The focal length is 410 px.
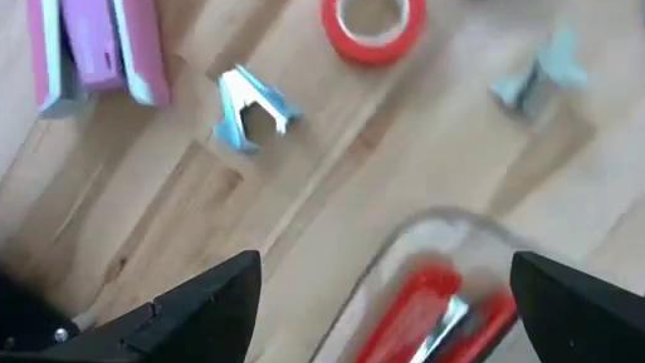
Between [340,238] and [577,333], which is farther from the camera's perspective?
[340,238]

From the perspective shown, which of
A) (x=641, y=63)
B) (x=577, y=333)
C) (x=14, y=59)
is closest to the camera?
(x=577, y=333)

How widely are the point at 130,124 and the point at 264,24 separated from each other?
0.12 m

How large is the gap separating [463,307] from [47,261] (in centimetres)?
30.8

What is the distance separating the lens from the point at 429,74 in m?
0.27

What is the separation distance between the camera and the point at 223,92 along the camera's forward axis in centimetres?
27.4

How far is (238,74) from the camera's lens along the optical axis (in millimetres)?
274

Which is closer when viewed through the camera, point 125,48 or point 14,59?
point 125,48

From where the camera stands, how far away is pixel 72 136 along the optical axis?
306 mm

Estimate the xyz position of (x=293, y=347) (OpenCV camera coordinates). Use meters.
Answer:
(-0.021, 0.125, 0.301)

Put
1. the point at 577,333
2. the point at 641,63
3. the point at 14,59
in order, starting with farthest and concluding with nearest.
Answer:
the point at 14,59 → the point at 641,63 → the point at 577,333

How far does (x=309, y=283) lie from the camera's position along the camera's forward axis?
295 mm

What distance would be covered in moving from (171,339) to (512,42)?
10.94 inches

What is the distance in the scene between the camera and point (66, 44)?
0.900 ft

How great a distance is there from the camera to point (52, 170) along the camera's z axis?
310 mm

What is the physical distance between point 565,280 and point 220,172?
0.819 ft

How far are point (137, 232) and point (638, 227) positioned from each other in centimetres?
35.8

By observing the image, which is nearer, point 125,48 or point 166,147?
point 125,48

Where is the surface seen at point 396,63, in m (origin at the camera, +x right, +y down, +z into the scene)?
(0.050, -0.079, 0.275)

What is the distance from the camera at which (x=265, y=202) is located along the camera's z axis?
294 mm

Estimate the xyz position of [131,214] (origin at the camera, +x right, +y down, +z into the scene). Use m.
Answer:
(-0.140, 0.024, 0.307)

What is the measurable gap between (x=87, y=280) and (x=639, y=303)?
0.34 m

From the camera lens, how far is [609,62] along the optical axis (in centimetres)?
26.0
